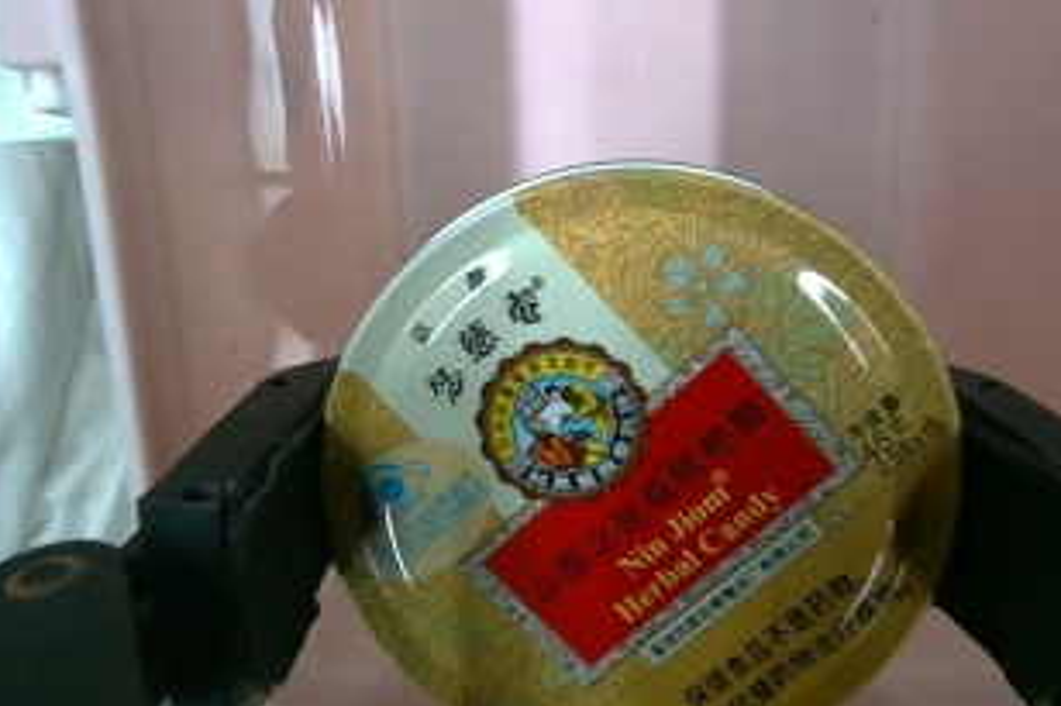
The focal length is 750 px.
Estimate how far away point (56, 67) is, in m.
0.203
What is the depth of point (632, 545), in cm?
7.6
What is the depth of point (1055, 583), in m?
0.067
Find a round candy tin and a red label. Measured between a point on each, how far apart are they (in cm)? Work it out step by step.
Round candy tin: at (642, 421), depth ≈ 7.3 cm
Red label: at (611, 552), depth ≈ 7.6 cm
Offset across the image ≈ 1.4 cm
Depth offset = 7.6 − 7.3 = 0.3 cm
Distance = √(offset across the image² + depth offset²) = √(1.4² + 0.3²) = 1.4 cm
